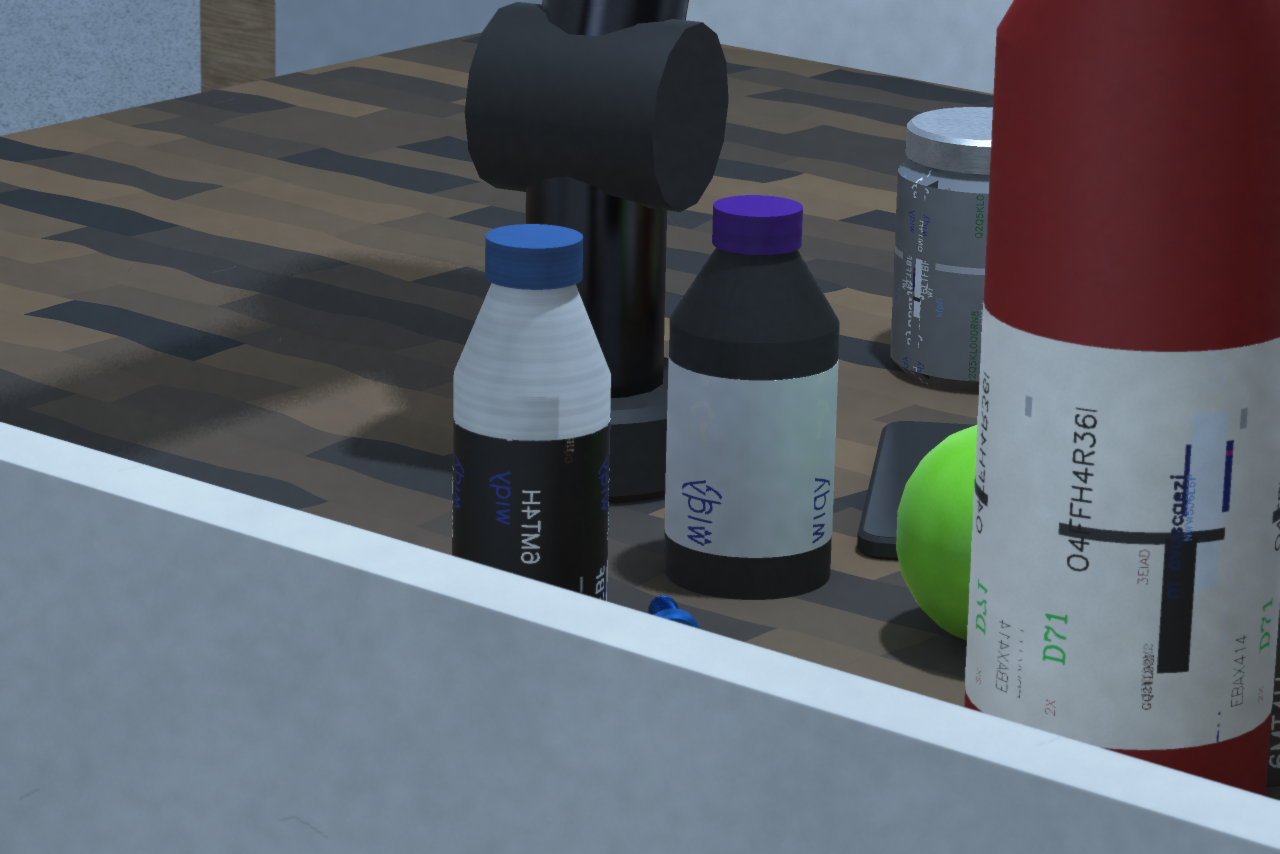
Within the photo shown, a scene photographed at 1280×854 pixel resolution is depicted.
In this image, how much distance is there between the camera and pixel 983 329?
1.123 metres

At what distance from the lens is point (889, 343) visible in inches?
65.03

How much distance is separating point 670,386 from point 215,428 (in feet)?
0.796

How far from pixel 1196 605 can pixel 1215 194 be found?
117 millimetres

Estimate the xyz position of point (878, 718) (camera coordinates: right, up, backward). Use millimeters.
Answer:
(47, -57, -787)

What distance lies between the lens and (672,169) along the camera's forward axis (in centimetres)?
141.7

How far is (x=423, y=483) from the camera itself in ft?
4.792

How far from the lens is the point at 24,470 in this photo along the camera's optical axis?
929 mm

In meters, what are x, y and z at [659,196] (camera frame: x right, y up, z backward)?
(0.007, 0.081, -1.414)

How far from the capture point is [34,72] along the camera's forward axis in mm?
5376

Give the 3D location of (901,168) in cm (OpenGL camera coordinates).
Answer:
(10.4, 10.2, -159.0)

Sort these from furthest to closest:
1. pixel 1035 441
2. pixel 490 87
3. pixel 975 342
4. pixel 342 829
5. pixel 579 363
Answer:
pixel 975 342, pixel 490 87, pixel 579 363, pixel 1035 441, pixel 342 829

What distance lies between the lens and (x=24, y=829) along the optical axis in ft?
3.143

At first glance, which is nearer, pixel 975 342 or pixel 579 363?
pixel 579 363

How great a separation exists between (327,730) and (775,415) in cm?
46.5

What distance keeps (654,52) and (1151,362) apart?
364 mm

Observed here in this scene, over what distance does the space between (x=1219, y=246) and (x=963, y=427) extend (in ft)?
1.447

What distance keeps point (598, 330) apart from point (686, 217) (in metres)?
0.415

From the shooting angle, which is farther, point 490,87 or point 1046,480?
point 490,87

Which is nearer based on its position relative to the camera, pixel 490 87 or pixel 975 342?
pixel 490 87

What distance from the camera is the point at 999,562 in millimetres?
1123

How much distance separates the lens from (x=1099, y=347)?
3.559ft

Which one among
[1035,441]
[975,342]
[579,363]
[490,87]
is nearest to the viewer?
[1035,441]
